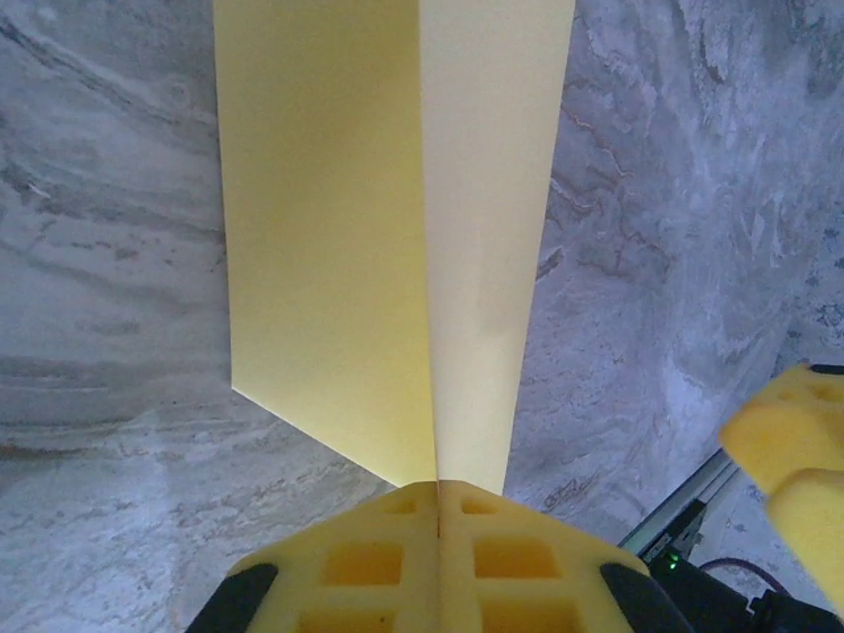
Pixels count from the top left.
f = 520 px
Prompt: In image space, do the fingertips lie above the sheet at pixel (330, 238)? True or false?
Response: false

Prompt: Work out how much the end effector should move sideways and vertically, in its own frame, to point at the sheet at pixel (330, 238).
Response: left: 18 millimeters, up: 47 millimeters

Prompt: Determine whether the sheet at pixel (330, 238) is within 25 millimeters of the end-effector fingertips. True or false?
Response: false

